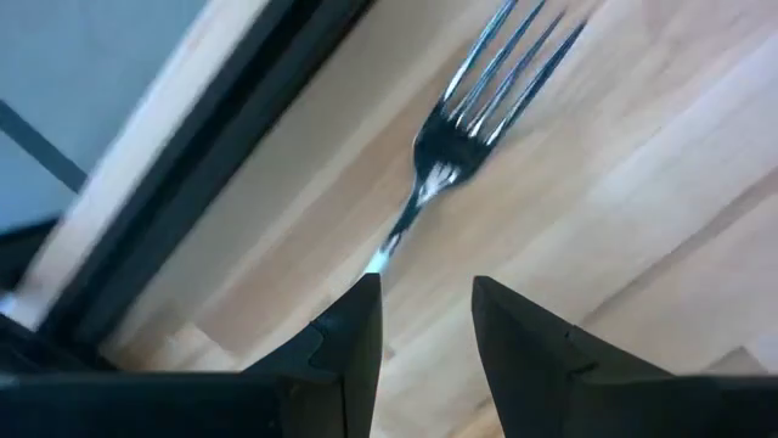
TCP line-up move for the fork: 0.5 inches right; 1.4 inches up.
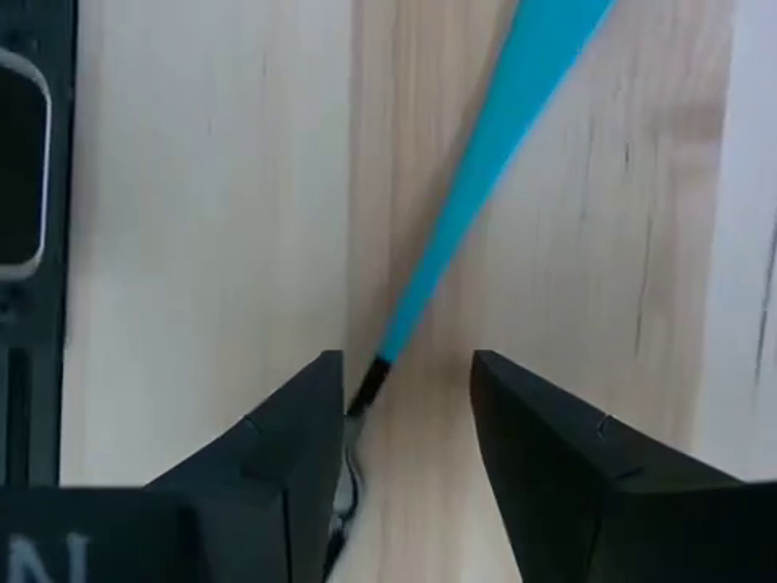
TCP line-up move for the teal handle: 1.0 inches right; 2.7 inches up.
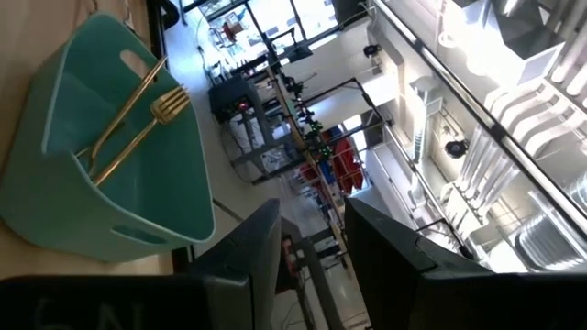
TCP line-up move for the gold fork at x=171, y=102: 5.8 inches left; 0.1 inches up.
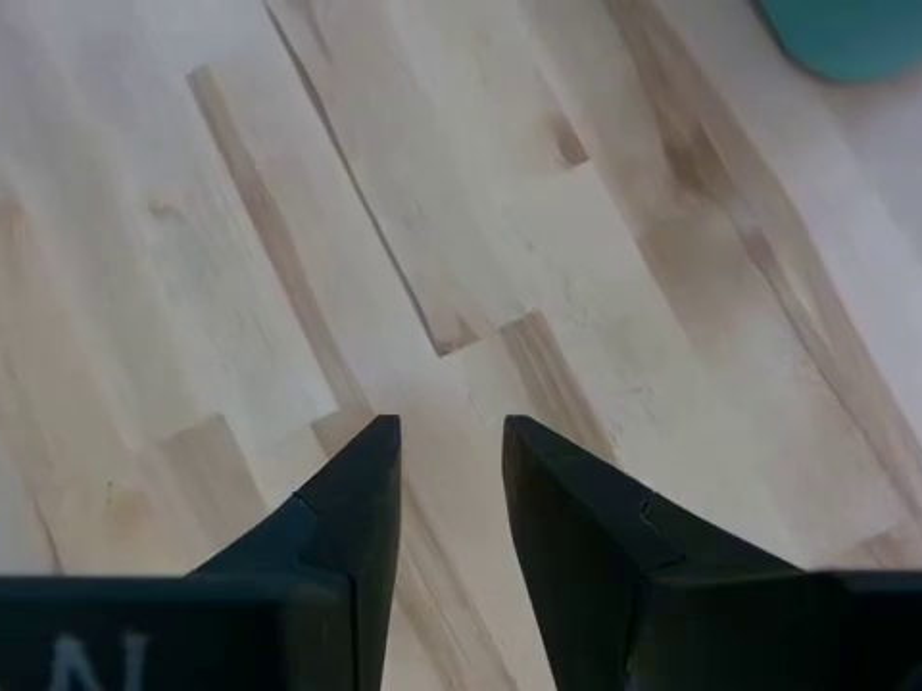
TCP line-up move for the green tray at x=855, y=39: 5.9 inches right; 3.1 inches up.
